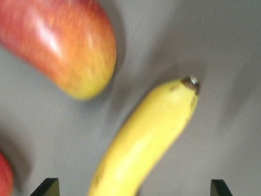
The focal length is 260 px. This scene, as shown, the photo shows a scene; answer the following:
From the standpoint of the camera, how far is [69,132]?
0.764 ft

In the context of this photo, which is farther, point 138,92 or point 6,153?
point 6,153

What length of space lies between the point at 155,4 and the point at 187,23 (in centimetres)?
2.8

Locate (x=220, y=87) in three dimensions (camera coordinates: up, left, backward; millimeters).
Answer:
(9, -72, -201)

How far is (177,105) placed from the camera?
0.177m

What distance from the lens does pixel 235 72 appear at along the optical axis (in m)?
0.195

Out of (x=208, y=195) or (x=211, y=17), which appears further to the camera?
(x=208, y=195)

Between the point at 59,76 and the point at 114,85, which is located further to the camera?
the point at 114,85

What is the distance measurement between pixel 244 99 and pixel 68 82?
136 millimetres

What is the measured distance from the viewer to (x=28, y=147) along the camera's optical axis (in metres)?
0.243

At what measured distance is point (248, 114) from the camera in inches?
8.00

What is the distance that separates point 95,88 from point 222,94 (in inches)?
3.98

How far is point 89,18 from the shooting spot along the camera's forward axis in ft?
0.520

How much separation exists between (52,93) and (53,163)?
68 millimetres

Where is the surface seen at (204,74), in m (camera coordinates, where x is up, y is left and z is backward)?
(0.019, -0.058, -0.199)

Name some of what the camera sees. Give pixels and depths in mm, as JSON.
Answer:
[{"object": "banana", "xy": [135, 166], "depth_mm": 192}]

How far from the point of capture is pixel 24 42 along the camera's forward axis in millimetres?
158

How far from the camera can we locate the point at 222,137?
0.212 metres
